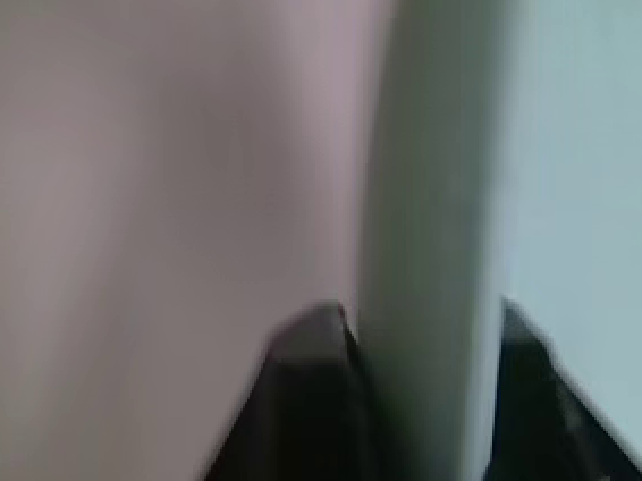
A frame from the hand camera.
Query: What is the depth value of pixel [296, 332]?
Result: 0.08 meters
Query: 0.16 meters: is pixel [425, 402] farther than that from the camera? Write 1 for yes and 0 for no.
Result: 0
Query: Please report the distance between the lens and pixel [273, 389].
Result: 0.07 meters
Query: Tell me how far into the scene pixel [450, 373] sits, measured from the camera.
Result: 0.07 meters
